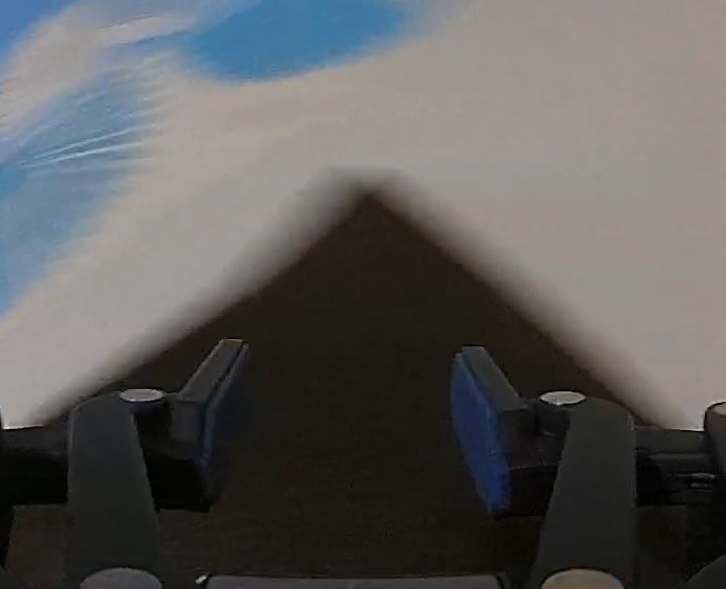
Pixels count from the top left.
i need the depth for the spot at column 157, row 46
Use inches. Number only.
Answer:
23.5
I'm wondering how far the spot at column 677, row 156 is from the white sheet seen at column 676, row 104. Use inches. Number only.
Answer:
1.6
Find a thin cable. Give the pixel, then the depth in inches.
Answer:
thin cable not visible
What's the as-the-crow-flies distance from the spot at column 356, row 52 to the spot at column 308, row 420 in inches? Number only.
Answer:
10.7
